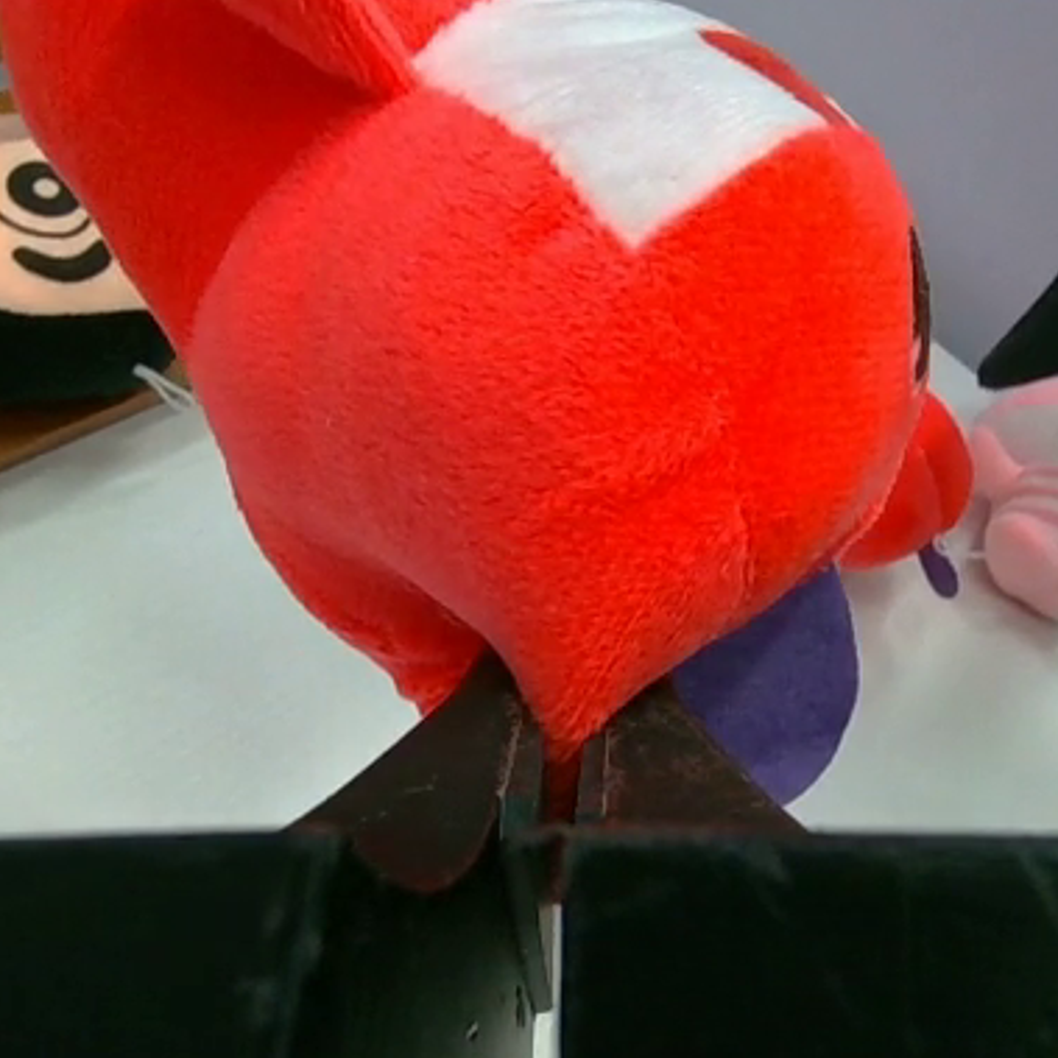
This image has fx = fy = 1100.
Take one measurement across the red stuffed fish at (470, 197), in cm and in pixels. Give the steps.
Actual span ≈ 7.8 cm
Endpoints: (181, 356), (754, 42)
Span in pixels = sqrt((754 - 181)^2 + (356 - 42)^2) = 653 px
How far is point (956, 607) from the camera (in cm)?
61.6
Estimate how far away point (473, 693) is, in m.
0.109
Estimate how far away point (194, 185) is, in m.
0.131
